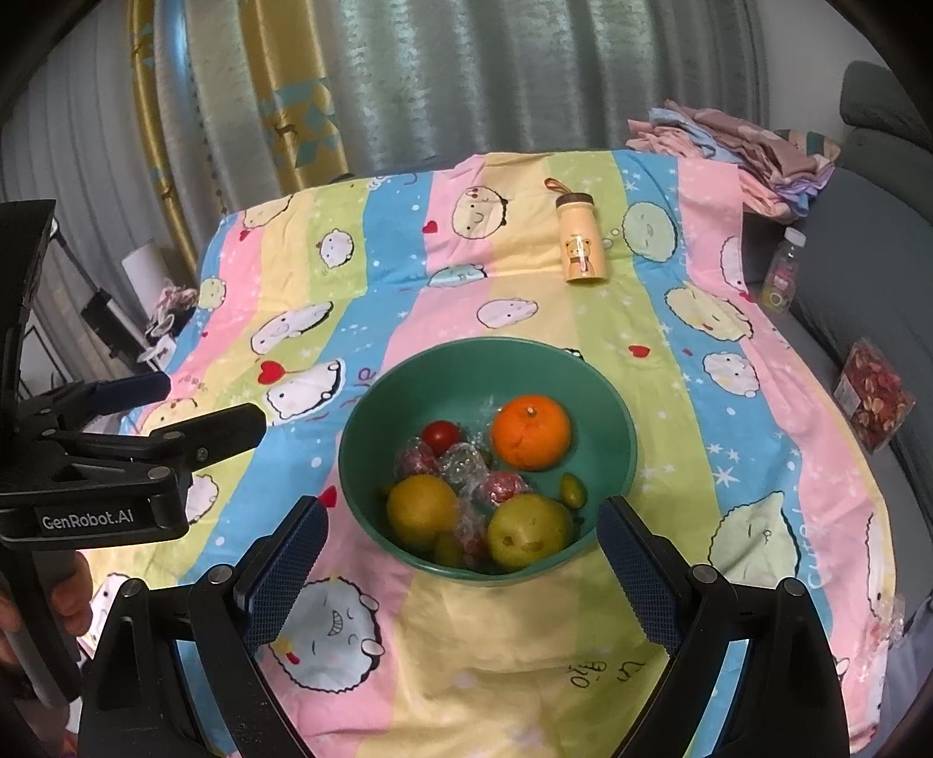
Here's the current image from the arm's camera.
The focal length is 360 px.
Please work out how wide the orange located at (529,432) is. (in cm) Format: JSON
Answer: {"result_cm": 6.7}
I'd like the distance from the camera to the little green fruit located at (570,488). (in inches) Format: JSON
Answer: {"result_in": 10.7}
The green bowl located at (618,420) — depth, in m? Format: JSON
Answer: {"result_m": 0.243}
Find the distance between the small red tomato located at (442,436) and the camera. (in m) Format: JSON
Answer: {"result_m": 0.313}
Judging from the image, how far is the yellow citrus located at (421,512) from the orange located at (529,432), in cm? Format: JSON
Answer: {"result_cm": 10.2}
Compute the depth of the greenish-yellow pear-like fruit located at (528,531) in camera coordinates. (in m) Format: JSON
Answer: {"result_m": 0.211}
